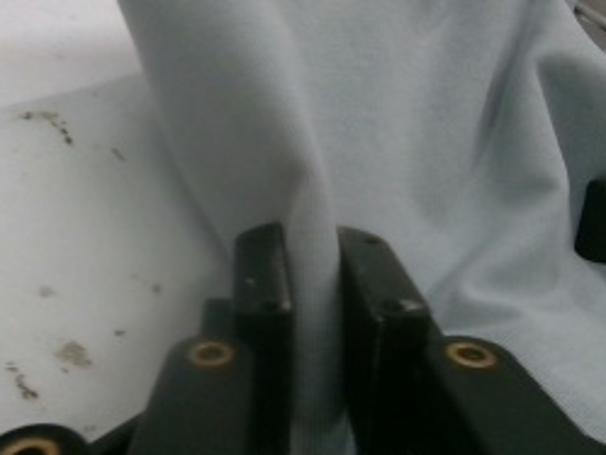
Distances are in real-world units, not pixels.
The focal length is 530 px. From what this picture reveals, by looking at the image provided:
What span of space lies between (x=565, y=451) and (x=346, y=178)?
8.6cm

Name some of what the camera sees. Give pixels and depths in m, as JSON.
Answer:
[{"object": "cloth", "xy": [419, 120], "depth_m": 0.159}]

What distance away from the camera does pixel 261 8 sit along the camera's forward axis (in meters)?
0.105

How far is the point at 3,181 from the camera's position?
11.3 cm

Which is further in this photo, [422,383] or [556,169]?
[556,169]

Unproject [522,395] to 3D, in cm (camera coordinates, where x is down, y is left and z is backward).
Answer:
(2.0, -2.6, -6.6)

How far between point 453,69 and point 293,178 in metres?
0.096

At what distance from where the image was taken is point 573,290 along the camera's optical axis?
15.4cm

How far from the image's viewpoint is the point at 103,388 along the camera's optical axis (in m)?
0.092

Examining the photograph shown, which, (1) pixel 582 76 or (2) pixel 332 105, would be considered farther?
(1) pixel 582 76

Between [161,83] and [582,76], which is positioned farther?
[582,76]

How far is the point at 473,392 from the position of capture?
0.217 feet

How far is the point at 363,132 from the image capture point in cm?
14.6

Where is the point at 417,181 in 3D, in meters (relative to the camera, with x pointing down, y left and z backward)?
(-0.013, -0.031, -0.150)

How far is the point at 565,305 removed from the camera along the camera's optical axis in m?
0.147

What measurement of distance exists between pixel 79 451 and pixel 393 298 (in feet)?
0.153

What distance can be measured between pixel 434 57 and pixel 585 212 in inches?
2.57

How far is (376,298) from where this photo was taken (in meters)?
0.079
